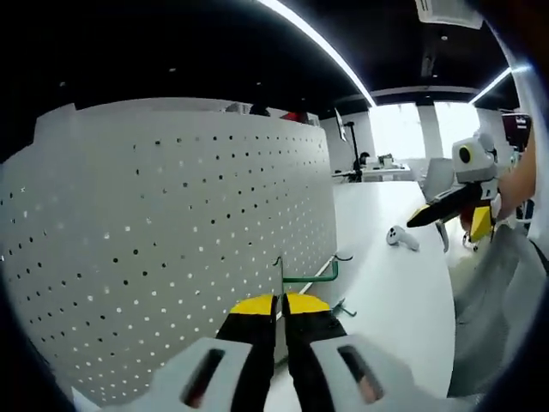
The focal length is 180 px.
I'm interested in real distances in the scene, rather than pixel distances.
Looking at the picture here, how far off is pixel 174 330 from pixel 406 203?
1136 millimetres

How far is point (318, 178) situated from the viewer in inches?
16.82

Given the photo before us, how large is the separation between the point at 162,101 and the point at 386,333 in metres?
3.203

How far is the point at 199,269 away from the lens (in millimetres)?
201

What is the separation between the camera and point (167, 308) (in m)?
0.163

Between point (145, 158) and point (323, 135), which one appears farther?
point (323, 135)

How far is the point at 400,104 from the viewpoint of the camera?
3.742m

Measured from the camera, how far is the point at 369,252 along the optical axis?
1.619 ft

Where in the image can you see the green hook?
(305, 279)

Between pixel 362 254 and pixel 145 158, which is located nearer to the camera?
pixel 145 158

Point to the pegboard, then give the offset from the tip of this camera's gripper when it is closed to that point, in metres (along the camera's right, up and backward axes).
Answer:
(171, 257), offset (-0.115, -0.003, -0.050)

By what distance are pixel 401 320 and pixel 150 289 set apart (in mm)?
393

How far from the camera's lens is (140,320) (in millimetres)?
132

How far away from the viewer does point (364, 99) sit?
4151 mm

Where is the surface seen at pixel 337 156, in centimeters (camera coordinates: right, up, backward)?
(183.6, 161.2, -513.3)

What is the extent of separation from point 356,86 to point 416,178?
3.156 metres

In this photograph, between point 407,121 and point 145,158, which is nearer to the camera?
point 145,158

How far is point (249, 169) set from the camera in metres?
0.260

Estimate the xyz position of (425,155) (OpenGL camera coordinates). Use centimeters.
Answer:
(426.3, 154.7, -371.7)
